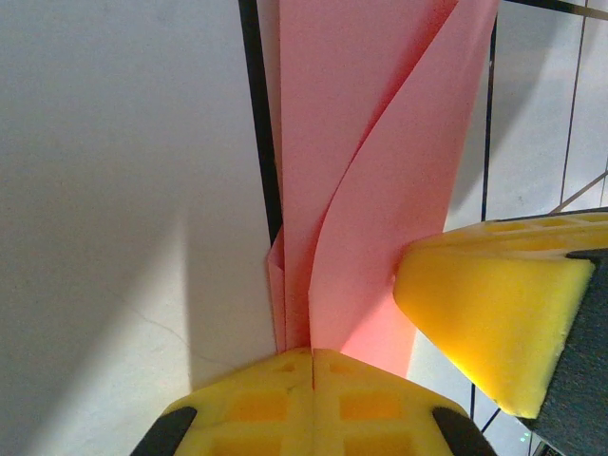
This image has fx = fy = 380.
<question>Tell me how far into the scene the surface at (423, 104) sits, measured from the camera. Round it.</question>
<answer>around 4 in</answer>
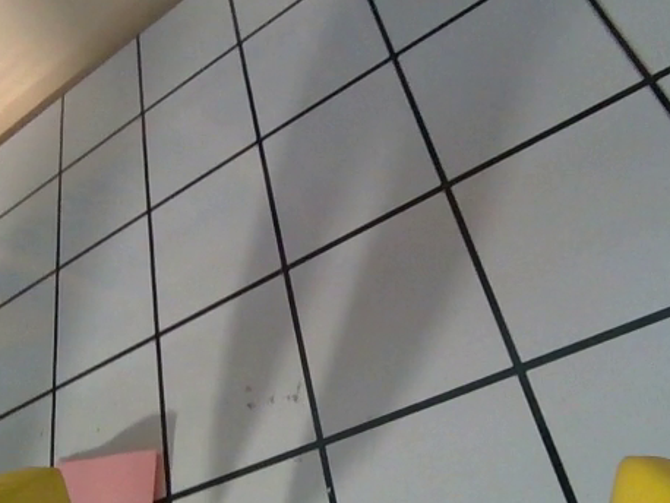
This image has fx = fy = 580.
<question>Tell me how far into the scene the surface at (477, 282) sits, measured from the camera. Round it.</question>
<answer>around 10 in</answer>
